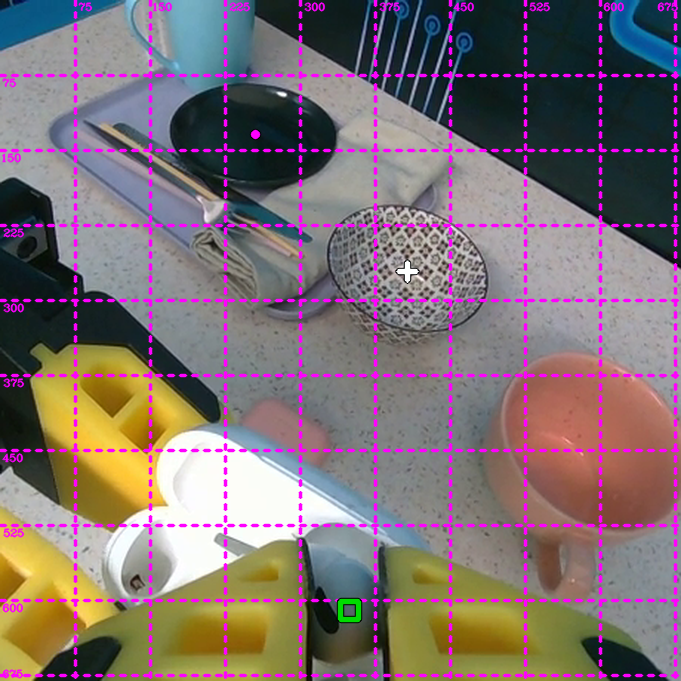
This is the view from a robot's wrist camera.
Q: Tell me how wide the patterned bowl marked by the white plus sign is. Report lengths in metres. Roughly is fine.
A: 0.11 m
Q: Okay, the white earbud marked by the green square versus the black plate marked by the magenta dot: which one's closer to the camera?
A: The white earbud
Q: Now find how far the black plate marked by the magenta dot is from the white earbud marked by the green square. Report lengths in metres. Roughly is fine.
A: 0.52 m
